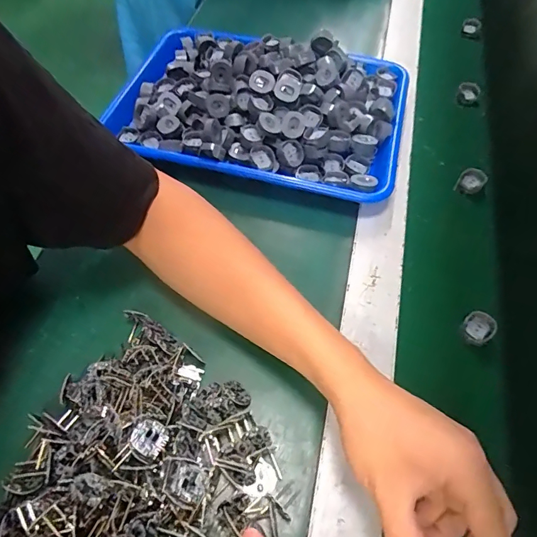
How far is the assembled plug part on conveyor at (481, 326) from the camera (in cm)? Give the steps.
Endpoints: (461, 328), (497, 328)
Real span ~ 3.3 cm
Span in the image = 497 - 461 = 36 px
Focal length ~ 430 px
Distance from the camera = focal length * real span / span in the image = 430 * 3.3 / 36 = 39.4 cm
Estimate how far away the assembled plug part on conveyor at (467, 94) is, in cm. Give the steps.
Endpoints: (468, 82), (468, 107)
Real span ~ 3.4 cm
Span in the image = 107 - 82 = 25 px
Distance from the camera = focal length * real span / span in the image = 430 * 3.4 / 25 = 58.5 cm
